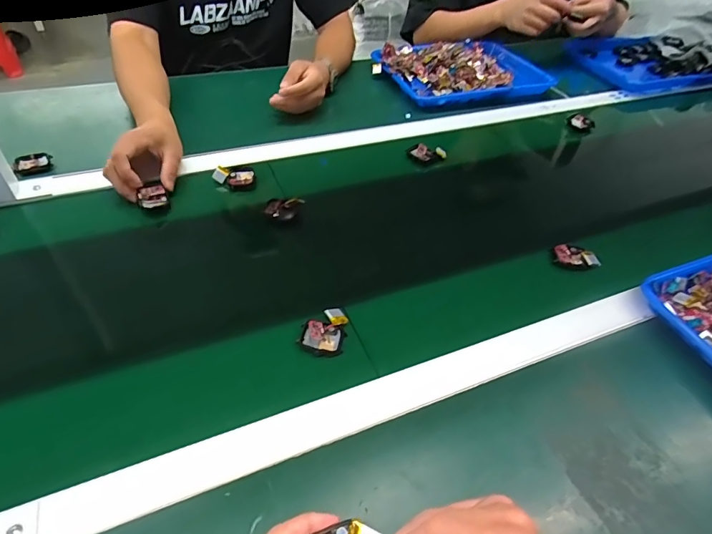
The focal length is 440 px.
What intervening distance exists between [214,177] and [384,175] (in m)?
0.266

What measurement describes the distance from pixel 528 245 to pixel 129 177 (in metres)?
1.396

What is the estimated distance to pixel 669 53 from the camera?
1.018 meters

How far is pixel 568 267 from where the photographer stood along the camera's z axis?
56.7 centimetres

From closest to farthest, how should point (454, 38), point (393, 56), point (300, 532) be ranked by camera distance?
1. point (300, 532)
2. point (393, 56)
3. point (454, 38)

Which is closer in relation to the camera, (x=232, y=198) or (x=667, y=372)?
(x=667, y=372)

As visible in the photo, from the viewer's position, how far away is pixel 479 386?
0.432m

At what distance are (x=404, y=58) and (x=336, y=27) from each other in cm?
15.5

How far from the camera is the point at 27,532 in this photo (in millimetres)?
319

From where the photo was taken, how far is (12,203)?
0.557 meters

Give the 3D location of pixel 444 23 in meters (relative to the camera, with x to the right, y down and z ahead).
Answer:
(0.205, -0.566, 1.023)

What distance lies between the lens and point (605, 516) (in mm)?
365

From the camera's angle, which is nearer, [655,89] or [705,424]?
[705,424]

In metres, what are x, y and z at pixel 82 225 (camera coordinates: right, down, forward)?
(-0.376, -0.057, 0.597)

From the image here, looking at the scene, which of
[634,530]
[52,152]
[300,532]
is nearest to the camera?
[300,532]

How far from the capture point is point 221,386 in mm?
495

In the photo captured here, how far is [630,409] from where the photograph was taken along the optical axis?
42.7 cm

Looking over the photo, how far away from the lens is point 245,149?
2.127 ft

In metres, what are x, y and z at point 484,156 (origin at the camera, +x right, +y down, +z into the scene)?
(0.361, -0.312, 1.242)

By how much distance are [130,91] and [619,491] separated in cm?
79.1

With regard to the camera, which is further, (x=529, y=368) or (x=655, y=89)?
(x=655, y=89)

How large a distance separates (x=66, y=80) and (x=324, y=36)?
6.557 ft

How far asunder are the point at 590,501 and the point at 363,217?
1.675ft
